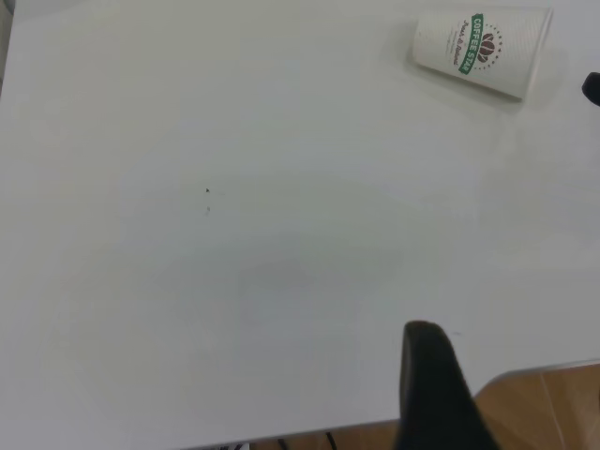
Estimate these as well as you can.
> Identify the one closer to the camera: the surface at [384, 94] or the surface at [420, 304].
surface at [420, 304]
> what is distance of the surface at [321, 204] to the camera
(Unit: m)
0.538
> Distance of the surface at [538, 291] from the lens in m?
0.493
